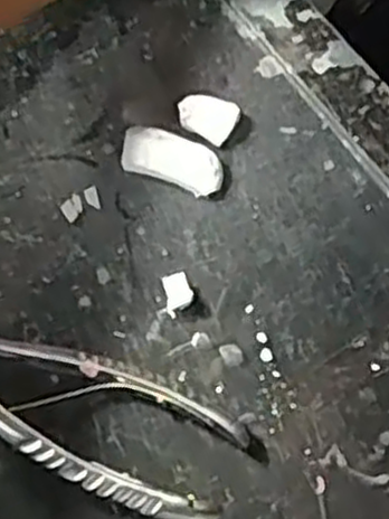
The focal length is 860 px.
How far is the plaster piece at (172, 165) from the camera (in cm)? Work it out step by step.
Edge pixels: (123, 141), (224, 179)
Real size: about 4.6 cm
Apparent size = sqrt((224 - 123)^2 + (179 - 141)^2) = 108 px
Distance = focal length * real size / apparent size = 860 * 4.6 / 108 = 36.6 cm
